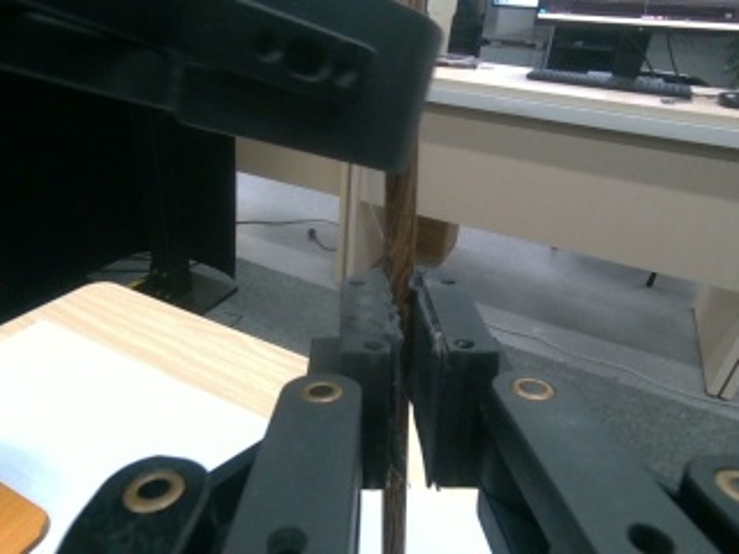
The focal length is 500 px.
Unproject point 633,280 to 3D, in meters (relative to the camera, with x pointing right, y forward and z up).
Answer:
(1.065, 2.051, -0.014)

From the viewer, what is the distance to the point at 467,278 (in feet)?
6.461

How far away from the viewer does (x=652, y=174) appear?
1.276m

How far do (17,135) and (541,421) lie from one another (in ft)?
4.876

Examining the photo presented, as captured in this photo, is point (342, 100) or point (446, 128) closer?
point (342, 100)

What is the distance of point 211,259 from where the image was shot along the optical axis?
1.541 metres

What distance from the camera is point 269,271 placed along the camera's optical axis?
1889mm

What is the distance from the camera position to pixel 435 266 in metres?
2.057

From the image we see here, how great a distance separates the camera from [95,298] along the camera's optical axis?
0.506m

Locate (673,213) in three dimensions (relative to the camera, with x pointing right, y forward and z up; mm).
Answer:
(777, 1303, 162)

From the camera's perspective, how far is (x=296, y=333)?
155.6 cm

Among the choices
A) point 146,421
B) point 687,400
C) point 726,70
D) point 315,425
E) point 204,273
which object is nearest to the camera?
point 315,425

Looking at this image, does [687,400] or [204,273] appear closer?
[687,400]

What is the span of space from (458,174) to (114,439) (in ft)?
4.293

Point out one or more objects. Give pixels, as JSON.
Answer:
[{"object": "chopstick", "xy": [398, 227]}]

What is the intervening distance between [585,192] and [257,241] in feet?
4.250

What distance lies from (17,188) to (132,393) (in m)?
1.173

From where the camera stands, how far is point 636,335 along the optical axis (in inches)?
67.06
